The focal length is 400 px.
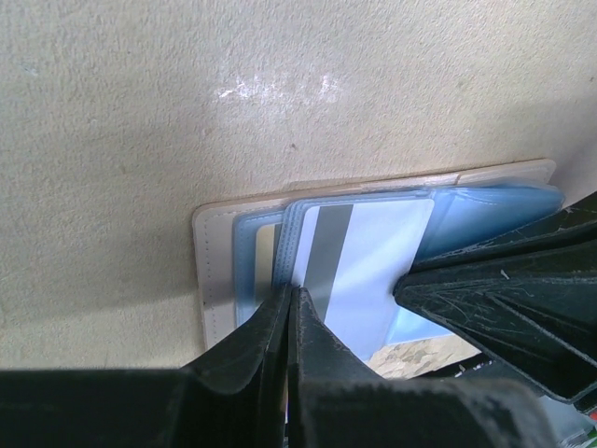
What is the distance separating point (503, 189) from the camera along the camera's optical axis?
169 millimetres

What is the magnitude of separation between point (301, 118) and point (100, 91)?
53 mm

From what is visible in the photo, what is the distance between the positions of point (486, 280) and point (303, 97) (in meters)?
0.10

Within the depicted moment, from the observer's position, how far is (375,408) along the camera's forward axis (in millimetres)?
31

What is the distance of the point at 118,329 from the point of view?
0.461ft

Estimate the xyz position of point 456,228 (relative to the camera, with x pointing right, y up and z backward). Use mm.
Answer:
(69, -2, -171)

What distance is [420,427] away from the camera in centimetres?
2.9

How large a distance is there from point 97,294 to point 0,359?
0.04 meters

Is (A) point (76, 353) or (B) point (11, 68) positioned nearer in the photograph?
(B) point (11, 68)

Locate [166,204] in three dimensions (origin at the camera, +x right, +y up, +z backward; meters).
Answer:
(-0.038, 0.006, -0.118)

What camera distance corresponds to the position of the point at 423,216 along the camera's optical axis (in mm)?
157

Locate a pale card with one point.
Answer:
[377,247]

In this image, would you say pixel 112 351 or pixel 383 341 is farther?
pixel 383 341

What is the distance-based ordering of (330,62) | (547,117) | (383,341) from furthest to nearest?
1. (383,341)
2. (547,117)
3. (330,62)

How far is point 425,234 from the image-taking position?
16.6 cm

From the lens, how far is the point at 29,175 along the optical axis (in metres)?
0.10

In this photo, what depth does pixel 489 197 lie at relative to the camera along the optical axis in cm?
16.7

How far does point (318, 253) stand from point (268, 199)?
1.22 inches
